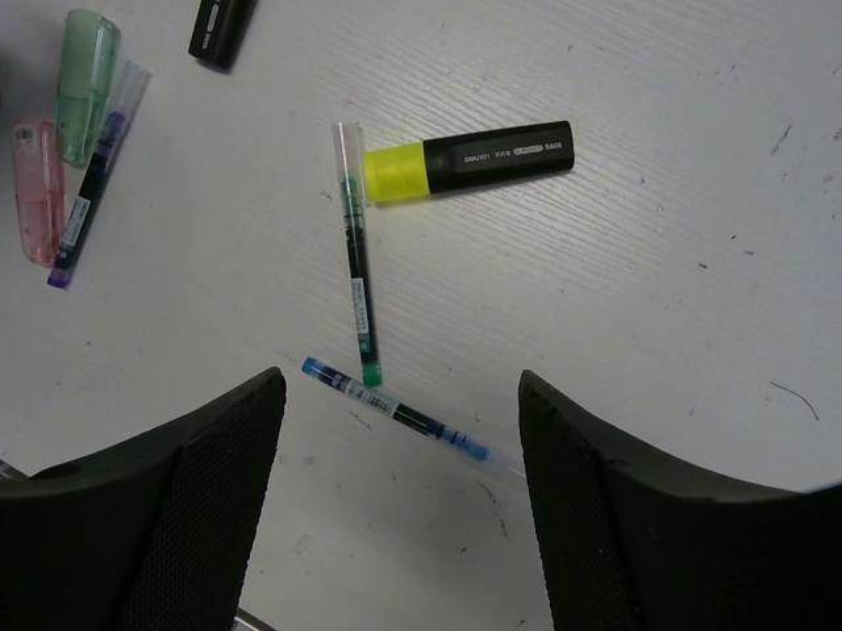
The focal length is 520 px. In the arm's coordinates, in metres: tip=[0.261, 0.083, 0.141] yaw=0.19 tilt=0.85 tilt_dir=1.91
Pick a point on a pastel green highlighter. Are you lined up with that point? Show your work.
Pastel green highlighter: at (92, 36)
Where the gripper would land if it went straight down: (450, 343)
Gap right in the picture ≈ -0.204 m
Gap up in the picture ≈ 0.172 m
Picture right, in the arm's axes = (cos(yaw), sin(yaw)) = (cos(0.19), sin(0.19)) = (0.982, 0.189)
Picture up, in the arm's axes = (-sin(yaw), cos(yaw)) = (-0.189, 0.982)
Move = gap right × picture right + gap up × picture up = -0.204 × (0.982, 0.189) + 0.172 × (-0.189, 0.982) = (-0.233, 0.130) m
Goal = tip + move = (0.261, 0.083) + (-0.233, 0.130) = (0.028, 0.213) m
Length of the move = √((-0.233)² + 0.130²) = 0.267 m
Lined up (within 0.02 m)? 0.267 ≥ 0.02, so no
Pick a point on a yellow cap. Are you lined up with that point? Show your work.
Yellow cap: at (396, 171)
Where the gripper would land if it went straight down: (450, 343)
Gap right in the picture ≈ -0.027 m
Gap up in the picture ≈ 0.089 m
Picture right, in the arm's axes = (cos(yaw), sin(yaw)) = (cos(0.19), sin(0.19)) = (0.982, 0.189)
Picture up, in the arm's axes = (-sin(yaw), cos(yaw)) = (-0.189, 0.982)
Move = gap right × picture right + gap up × picture up = -0.027 × (0.982, 0.189) + 0.089 × (-0.189, 0.982) = (-0.043, 0.082) m
Goal = tip + move = (0.261, 0.083) + (-0.043, 0.082) = (0.218, 0.165) m
Length of the move = √((-0.043)² + 0.082²) = 0.093 m
Lined up (within 0.02 m)? 0.093 ≥ 0.02, so no
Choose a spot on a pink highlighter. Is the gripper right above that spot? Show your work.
Pink highlighter: at (40, 171)
Where the gripper would land if it went straight down: (450, 343)
Gap right in the picture ≈ -0.242 m
Gap up in the picture ≈ 0.097 m
Picture right, in the arm's axes = (cos(yaw), sin(yaw)) = (cos(0.19), sin(0.19)) = (0.982, 0.189)
Picture up, in the arm's axes = (-sin(yaw), cos(yaw)) = (-0.189, 0.982)
Move = gap right × picture right + gap up × picture up = -0.242 × (0.982, 0.189) + 0.097 × (-0.189, 0.982) = (-0.256, 0.050) m
Goal = tip + move = (0.261, 0.083) + (-0.256, 0.050) = (0.005, 0.133) m
Length of the move = √((-0.256)² + 0.050²) = 0.261 m
Lined up (within 0.02 m)? 0.261 ≥ 0.02, so no
